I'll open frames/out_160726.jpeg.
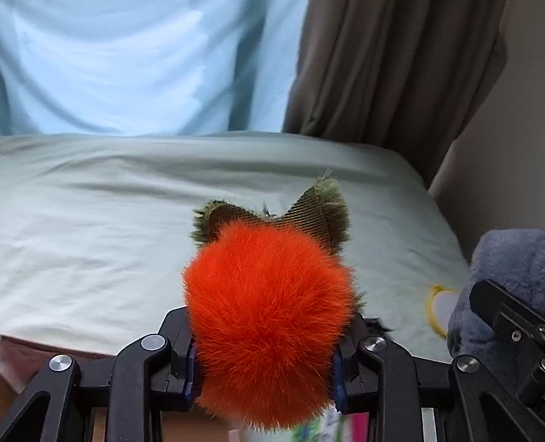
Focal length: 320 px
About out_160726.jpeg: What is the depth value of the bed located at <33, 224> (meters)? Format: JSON {"estimate_m": 0.506}
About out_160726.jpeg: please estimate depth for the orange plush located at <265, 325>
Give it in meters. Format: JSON {"estimate_m": 0.078}
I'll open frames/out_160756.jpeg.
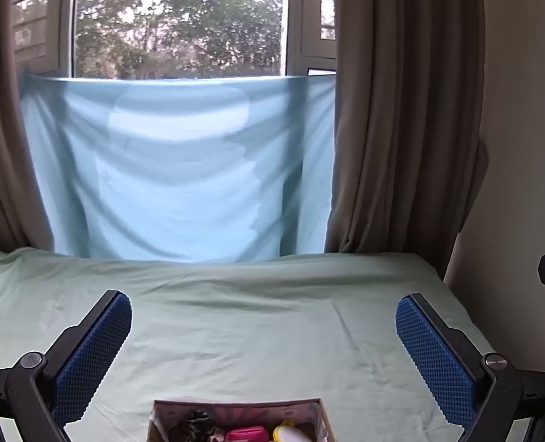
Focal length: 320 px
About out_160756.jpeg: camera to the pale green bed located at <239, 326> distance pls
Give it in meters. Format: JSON {"estimate_m": 0.816}
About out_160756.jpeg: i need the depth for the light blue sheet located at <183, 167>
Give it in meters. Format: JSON {"estimate_m": 1.117}
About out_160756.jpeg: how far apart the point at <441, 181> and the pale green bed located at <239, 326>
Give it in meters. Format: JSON {"estimate_m": 0.871}
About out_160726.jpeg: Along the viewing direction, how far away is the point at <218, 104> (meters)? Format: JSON {"estimate_m": 0.966}
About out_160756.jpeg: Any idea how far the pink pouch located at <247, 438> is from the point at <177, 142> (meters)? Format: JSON {"estimate_m": 0.955}
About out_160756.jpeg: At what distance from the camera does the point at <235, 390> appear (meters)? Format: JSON {"estimate_m": 0.635}
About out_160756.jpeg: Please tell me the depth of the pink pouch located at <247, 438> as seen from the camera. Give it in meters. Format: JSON {"estimate_m": 0.445}
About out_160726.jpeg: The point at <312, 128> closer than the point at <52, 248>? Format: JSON {"estimate": false}
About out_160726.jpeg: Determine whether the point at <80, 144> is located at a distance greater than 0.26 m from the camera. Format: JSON {"estimate": true}
